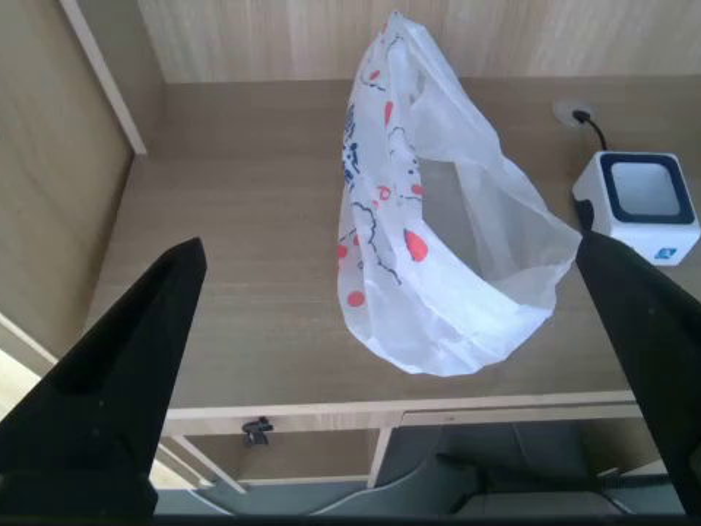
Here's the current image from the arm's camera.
The depth of point [35, 319] is 17.2 inches.
The range from the camera to point [374, 358] is 18.1 inches.
The distance separating point [48, 287] and point [453, 262] is roughly 14.5 inches.
Between point [453, 262] and point [272, 29], the one more in the foreground is point [453, 262].
The range from the camera to point [433, 66] is 21.0 inches.
Point [48, 287] sits 17.9 inches from the camera.
